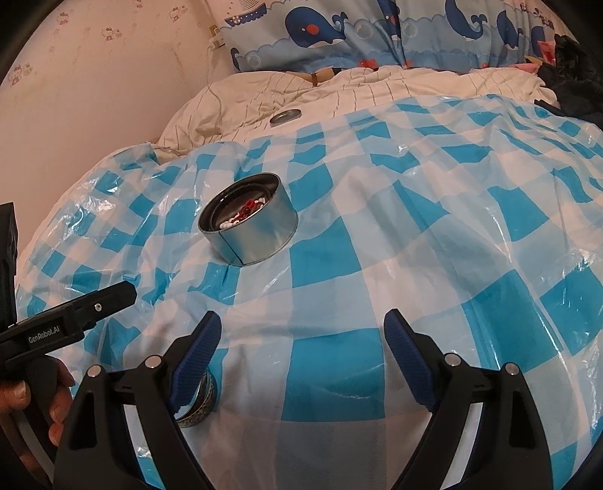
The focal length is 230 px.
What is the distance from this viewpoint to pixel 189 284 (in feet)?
0.765

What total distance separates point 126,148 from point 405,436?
0.733 m

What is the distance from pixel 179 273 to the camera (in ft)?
0.849

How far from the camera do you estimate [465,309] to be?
0.362ft

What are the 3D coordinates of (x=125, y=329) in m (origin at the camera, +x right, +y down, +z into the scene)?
(-0.192, 0.083, 0.188)

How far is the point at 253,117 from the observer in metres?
0.743

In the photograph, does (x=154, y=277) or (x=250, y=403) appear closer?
(x=250, y=403)

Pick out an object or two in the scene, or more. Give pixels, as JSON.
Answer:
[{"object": "whale-print curtain", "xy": [339, 34]}, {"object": "bangle", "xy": [199, 403]}]

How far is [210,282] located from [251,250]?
5.7cm

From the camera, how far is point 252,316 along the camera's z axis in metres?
0.174

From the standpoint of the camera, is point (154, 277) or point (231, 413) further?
point (154, 277)

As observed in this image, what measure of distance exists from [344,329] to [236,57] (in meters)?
1.218

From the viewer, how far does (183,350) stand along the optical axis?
0.258ft

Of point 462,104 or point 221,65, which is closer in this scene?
point 462,104

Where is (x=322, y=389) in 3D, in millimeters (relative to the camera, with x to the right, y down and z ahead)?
(11, 74, 111)

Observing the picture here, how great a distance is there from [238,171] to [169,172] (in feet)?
0.854

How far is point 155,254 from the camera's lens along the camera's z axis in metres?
0.287

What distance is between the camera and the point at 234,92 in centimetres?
77.7
